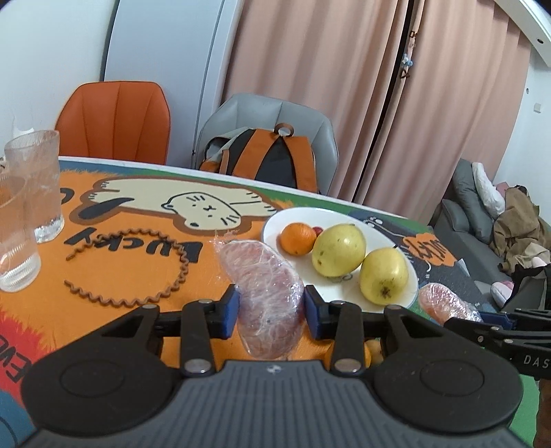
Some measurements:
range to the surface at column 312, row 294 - 130 millimeters
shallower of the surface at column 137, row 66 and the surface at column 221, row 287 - the surface at column 221, row 287
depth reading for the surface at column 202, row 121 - 980 millimeters
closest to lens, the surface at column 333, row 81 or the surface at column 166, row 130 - the surface at column 166, row 130
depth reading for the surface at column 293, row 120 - 842 millimeters
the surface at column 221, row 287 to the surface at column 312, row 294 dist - 151 millimeters
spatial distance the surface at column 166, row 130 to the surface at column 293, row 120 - 473 millimeters
